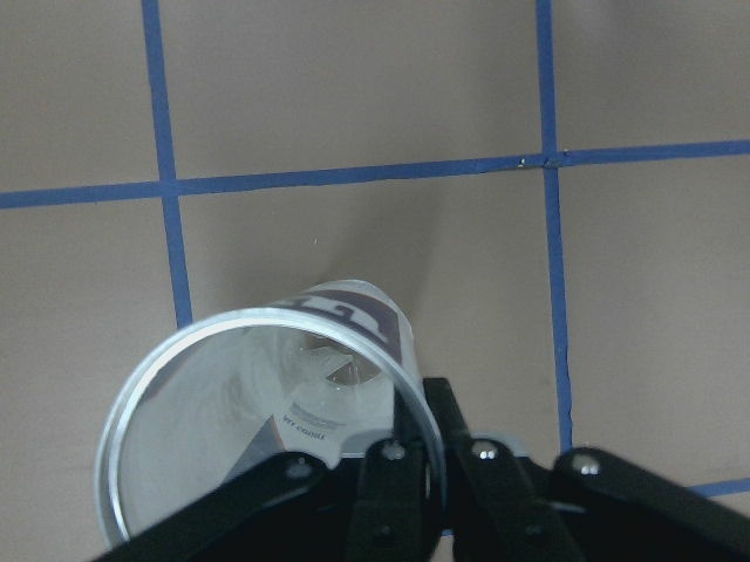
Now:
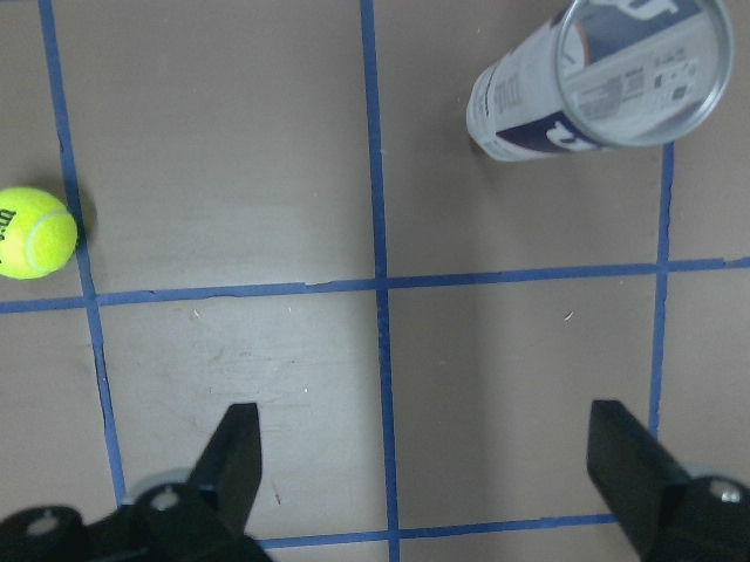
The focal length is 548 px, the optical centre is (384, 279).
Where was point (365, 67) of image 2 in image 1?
[172, 297]
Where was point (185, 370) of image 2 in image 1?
out of view
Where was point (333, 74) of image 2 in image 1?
[131, 307]
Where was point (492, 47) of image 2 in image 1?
[333, 264]
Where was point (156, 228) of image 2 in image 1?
out of view
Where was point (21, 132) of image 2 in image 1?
out of view
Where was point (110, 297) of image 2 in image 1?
out of view
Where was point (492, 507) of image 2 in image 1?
out of view
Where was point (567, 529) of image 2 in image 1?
out of view
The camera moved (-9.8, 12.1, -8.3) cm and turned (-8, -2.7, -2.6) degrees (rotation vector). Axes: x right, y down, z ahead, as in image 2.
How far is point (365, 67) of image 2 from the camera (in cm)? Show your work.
Match in image 1: (172, 297)
Lens distortion: small
Without the rotation = (172, 297) rotated by (8, 2.7, 2.6) degrees = (201, 212)
Parallax in x = 201 − 365 = -164 px
Pixels from centre = 201 − 384 = -183 px
Depth = (focal length × move right − pixels from centre × move ahead) / parallax = (548 × (-9.8) − (-183) × (-8.3)) / (-164) = (-5370.4 − 1518.9) / (-164) = -6889.3 / (-164) = 42.0 cm
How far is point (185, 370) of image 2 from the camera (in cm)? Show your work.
Match in image 1: out of view, so can't triangulate
Estimated depth ≈ 46.2 cm
